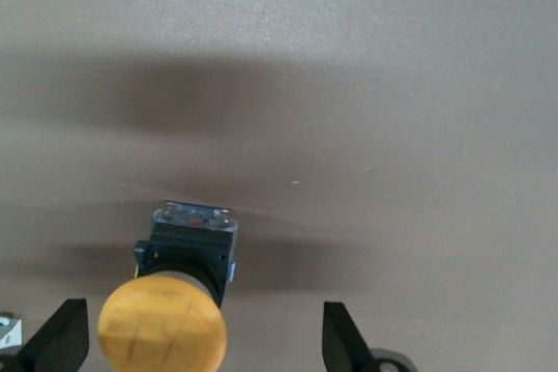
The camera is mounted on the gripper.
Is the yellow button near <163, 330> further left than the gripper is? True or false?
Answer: true
